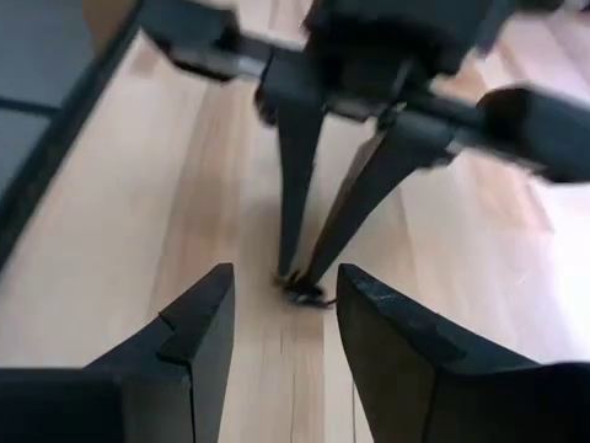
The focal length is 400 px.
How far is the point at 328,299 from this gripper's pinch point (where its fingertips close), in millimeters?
79

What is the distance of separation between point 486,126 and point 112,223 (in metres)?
0.172

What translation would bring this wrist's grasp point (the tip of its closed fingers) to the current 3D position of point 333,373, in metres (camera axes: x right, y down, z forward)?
(0.016, 0.044, 0.055)

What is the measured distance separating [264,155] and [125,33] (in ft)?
0.552

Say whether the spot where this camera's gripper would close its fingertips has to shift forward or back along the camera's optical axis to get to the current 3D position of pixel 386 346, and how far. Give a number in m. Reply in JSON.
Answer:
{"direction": "back", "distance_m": 0.031}

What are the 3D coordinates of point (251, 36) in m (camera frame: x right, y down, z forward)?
(-0.018, -0.077, 0.164)

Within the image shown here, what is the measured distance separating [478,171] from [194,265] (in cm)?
18.8

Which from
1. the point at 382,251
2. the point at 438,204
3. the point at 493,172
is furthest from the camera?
the point at 493,172

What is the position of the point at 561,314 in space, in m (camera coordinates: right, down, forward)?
(0.127, 0.044, 0.205)

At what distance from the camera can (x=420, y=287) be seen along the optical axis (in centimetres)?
19.9

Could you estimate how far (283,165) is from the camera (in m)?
0.167

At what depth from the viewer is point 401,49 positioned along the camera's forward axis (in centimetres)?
15.1

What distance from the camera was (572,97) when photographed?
0.343 metres

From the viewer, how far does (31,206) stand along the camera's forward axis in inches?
7.30

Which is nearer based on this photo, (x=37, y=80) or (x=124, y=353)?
(x=124, y=353)

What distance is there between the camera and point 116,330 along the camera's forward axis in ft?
0.517

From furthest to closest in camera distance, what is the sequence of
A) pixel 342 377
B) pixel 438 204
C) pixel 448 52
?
pixel 438 204, pixel 342 377, pixel 448 52

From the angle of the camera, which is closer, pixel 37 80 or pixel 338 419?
pixel 338 419

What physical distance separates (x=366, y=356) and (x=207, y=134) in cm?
18.8

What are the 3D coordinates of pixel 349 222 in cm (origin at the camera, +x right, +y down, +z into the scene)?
(2.2, 0.0, 17.3)

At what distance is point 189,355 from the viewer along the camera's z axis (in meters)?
0.060

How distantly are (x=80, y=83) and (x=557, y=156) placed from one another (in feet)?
0.872

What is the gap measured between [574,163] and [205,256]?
5.97 inches

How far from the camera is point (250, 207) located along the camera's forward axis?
0.212 m

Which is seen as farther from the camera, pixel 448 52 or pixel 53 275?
pixel 53 275

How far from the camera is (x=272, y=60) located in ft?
0.516

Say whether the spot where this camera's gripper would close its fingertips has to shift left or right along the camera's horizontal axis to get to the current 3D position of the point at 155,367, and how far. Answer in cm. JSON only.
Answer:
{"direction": "left", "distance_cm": 1.9}
